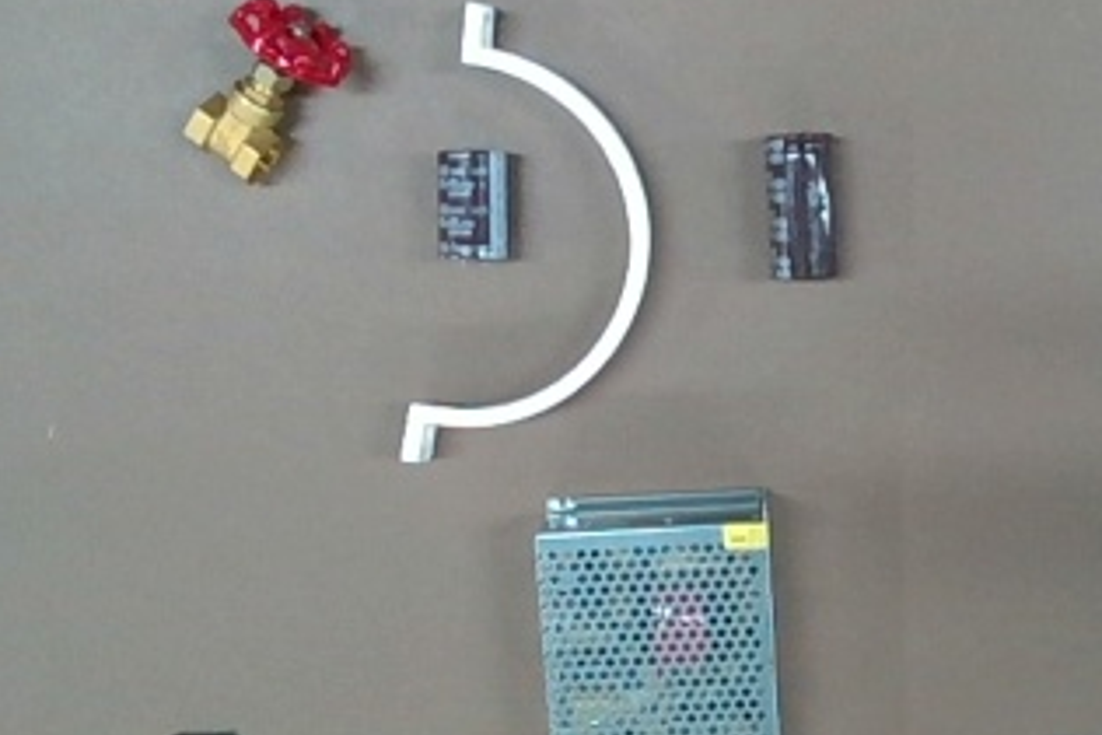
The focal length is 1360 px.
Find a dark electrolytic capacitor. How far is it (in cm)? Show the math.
Pixel: (799, 162)
Opposite edges: (800, 134), (804, 277)
Size in pixels = √((804 - 800)² + (277 - 134)²) = 143 px
Real size ≈ 6.1 cm
Distance from the camera = focal length × real size / size in pixels = 1360 × 6.1 / 143 = 58.0 cm
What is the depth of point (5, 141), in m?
0.597
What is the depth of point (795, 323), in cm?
60.0
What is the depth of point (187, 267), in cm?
60.2
